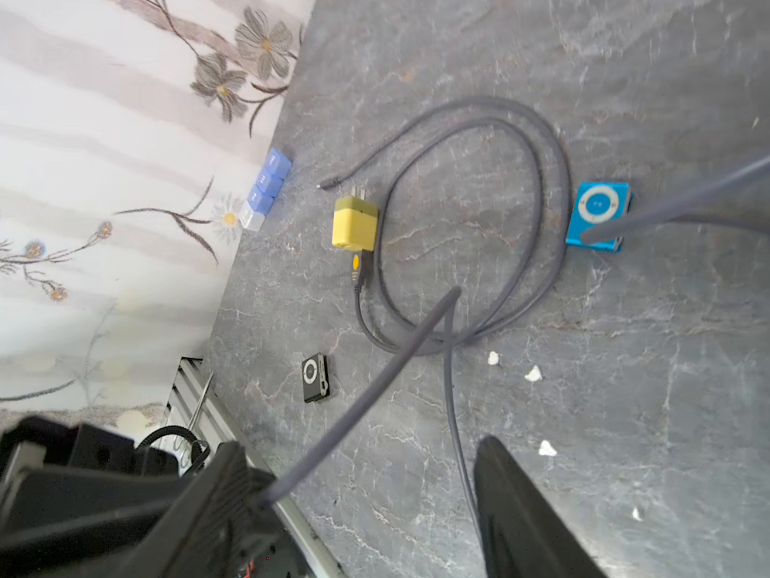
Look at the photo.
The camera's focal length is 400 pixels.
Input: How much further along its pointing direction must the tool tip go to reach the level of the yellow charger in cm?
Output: 30.1 centimeters
